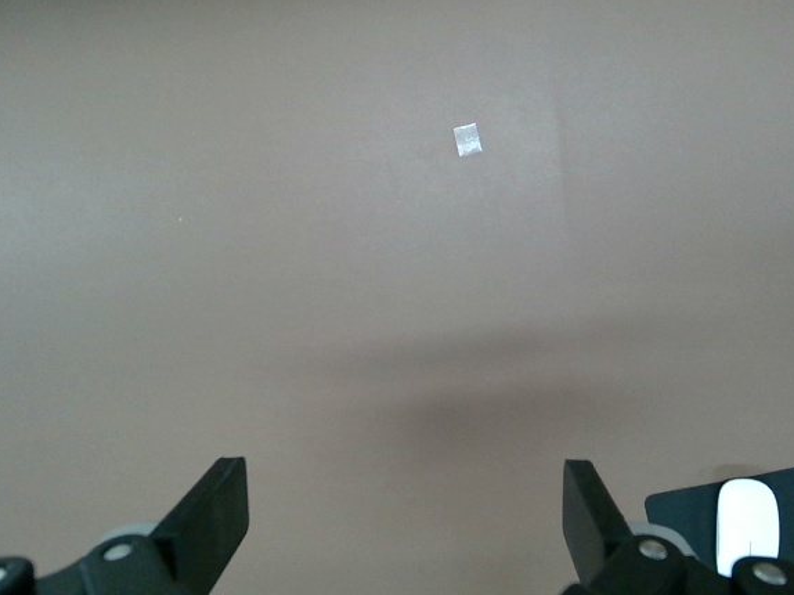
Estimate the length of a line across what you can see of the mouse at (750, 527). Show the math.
Physical size ≈ 5.9 cm
Opposite edges: (717, 527), (779, 527)
Size in pixels = 779 - 717 = 62 px
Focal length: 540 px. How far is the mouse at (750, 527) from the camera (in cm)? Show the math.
Depth = focal length * physical size / size in pixels = 540 * 5.9 / 62 = 51.4 cm
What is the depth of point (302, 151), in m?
0.569
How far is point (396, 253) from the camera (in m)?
0.569
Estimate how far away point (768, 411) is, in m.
0.545
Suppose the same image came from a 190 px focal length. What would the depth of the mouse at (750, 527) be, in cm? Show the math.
Depth = focal length * physical size / size in pixels = 190 * 5.9 / 62 = 18.1 cm
